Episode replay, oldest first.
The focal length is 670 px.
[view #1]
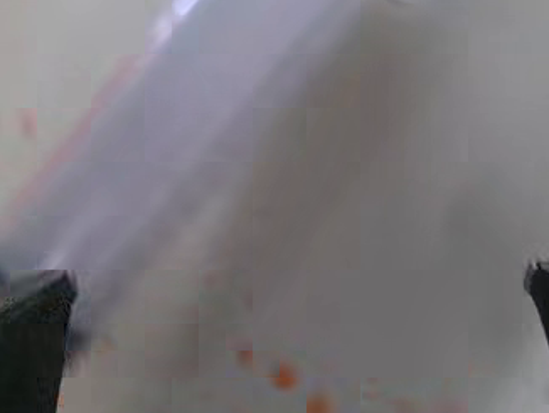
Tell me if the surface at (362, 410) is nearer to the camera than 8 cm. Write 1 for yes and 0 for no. 0
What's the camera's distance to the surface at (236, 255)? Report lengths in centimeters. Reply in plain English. The depth at the surface at (236, 255) is 16.7 cm.
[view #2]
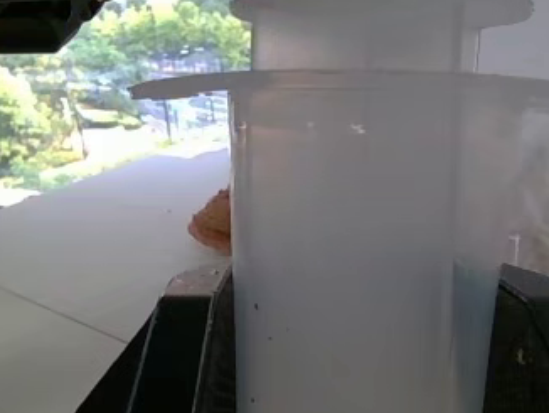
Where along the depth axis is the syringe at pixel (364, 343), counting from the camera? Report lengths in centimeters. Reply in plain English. Looking through the camera, the syringe at pixel (364, 343) is about 8.0 cm away.
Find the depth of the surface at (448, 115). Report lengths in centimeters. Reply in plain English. The surface at (448, 115) is at a depth of 7.5 cm.
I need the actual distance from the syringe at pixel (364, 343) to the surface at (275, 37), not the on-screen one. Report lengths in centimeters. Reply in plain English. The real-world distance between the syringe at pixel (364, 343) and the surface at (275, 37) is approximately 3.8 cm.
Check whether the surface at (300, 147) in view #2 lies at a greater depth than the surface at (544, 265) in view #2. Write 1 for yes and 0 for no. 0
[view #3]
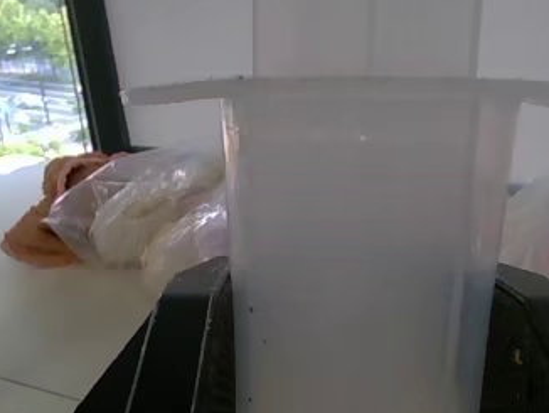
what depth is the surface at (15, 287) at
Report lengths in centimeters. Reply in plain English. From where the picture was taken, the surface at (15, 287) is about 51.2 cm away.
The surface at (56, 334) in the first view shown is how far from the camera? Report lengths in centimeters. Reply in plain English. The photo places the surface at (56, 334) in the first view shown at a depth of 9.0 cm.
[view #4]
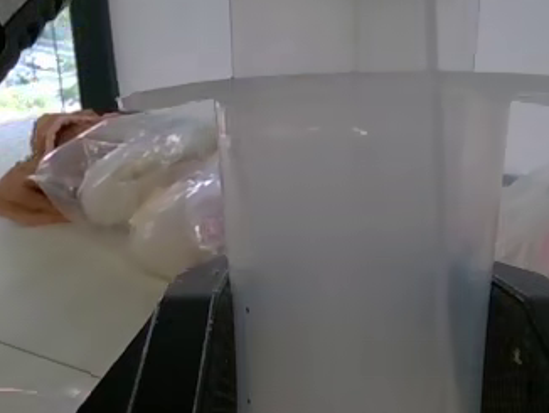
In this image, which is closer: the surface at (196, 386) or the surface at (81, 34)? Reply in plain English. Between the surface at (196, 386) and the surface at (81, 34), the one closer to the camera is the surface at (196, 386).
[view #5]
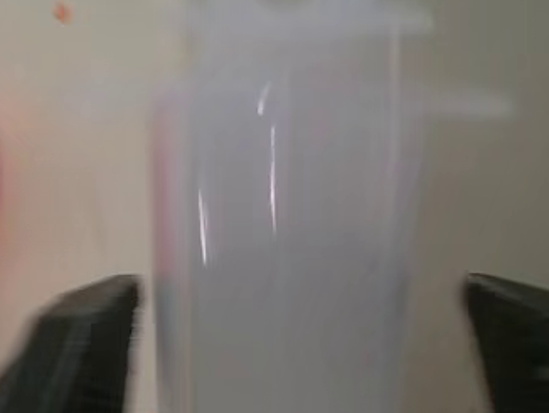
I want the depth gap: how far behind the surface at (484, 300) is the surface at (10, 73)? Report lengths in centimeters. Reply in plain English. The surface at (10, 73) sits deeper in the scene than the surface at (484, 300), by 5.7 cm.
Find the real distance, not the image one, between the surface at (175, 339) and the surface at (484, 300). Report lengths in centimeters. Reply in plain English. As the crow flies, the surface at (175, 339) to the surface at (484, 300) is 4.6 cm.
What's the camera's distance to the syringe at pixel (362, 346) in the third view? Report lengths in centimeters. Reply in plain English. Measured from the camera, the syringe at pixel (362, 346) in the third view is 8.3 cm away.
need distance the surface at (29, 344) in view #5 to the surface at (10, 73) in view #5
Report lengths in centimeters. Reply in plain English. The straight-line distance between the surface at (29, 344) in view #5 and the surface at (10, 73) in view #5 is 9.4 cm.
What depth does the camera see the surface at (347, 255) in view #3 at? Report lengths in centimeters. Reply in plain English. The surface at (347, 255) in view #3 appears at a camera distance of 8.2 cm.
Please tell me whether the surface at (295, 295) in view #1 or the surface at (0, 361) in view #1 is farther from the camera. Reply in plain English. Of the surface at (295, 295) in view #1 and the surface at (0, 361) in view #1, the more remote from the camera is the surface at (295, 295) in view #1.
